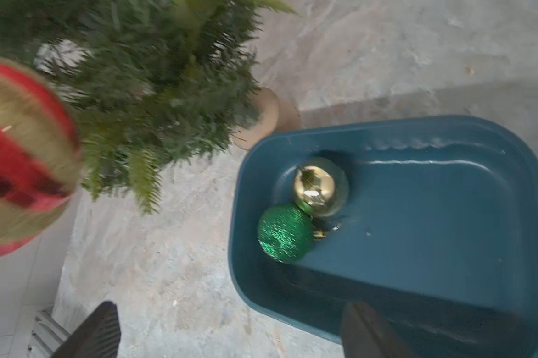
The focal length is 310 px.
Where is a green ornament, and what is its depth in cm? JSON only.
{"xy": [284, 224], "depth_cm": 30.9}
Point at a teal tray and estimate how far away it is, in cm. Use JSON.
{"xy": [440, 249], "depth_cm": 26.3}
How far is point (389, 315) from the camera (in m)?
0.27
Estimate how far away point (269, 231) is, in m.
0.31
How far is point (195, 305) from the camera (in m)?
0.43
